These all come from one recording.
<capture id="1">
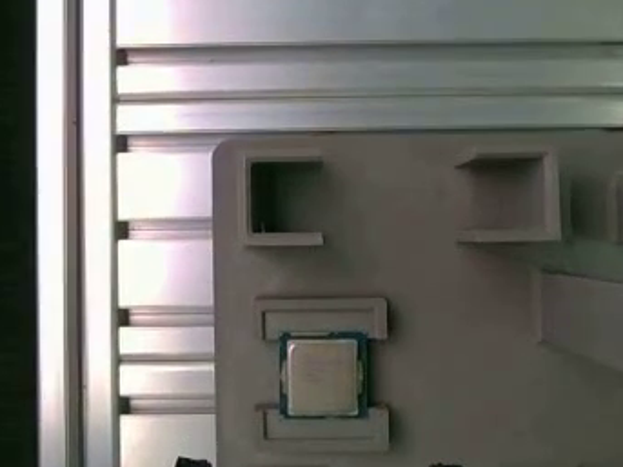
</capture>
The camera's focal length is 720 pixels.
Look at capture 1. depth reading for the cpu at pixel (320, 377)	31.0 cm
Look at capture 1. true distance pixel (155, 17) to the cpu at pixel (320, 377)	18.0 cm
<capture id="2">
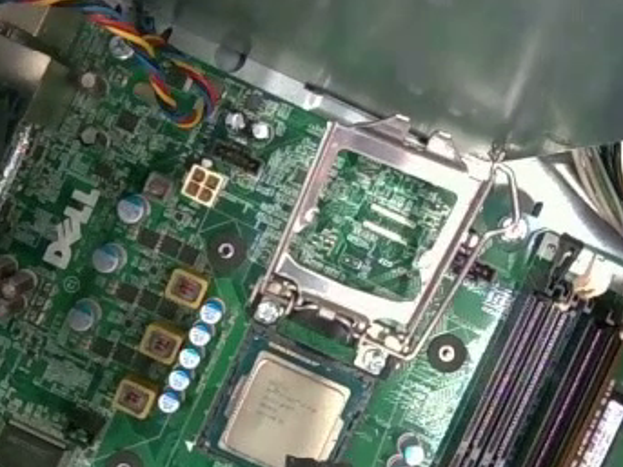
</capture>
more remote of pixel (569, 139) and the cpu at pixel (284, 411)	the cpu at pixel (284, 411)
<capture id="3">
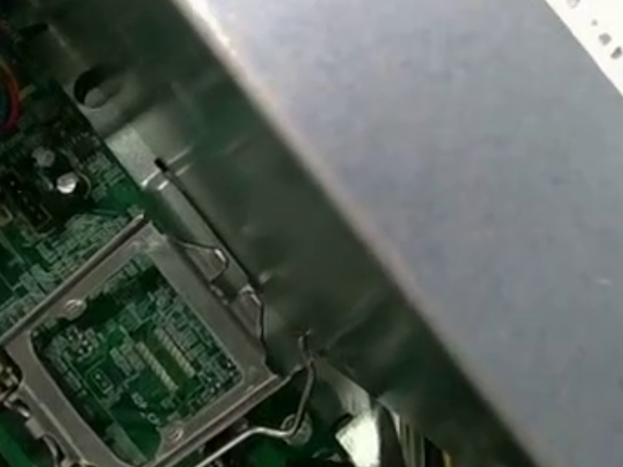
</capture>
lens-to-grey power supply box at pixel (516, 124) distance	4.4 cm
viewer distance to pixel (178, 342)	17.9 cm
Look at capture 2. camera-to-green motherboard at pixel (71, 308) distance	21.2 cm
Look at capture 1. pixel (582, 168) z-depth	32.7 cm
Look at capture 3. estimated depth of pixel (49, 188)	17.4 cm
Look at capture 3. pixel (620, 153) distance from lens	4.5 cm
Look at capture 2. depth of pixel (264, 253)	22.3 cm
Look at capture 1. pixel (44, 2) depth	32.4 cm
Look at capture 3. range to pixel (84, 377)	17.5 cm
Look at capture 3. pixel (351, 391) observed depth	19.4 cm
